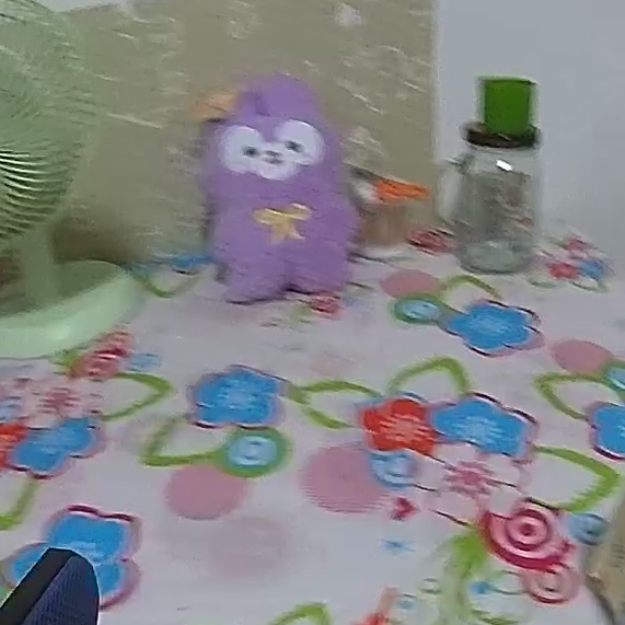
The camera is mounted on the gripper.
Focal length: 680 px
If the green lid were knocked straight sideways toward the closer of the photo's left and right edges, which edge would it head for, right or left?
right
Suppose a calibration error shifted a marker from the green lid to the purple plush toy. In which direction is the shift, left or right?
left
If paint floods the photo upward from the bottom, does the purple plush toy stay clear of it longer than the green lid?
no
